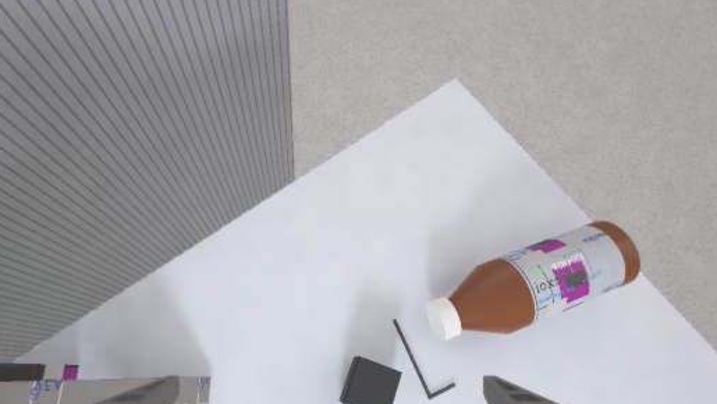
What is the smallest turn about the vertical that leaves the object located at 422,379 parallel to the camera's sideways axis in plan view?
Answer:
~66°
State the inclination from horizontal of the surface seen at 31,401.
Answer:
~47°
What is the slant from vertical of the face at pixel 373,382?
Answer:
~90°
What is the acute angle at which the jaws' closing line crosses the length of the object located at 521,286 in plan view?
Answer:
~21°
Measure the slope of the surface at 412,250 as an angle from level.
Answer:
~0°
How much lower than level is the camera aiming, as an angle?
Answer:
~67°
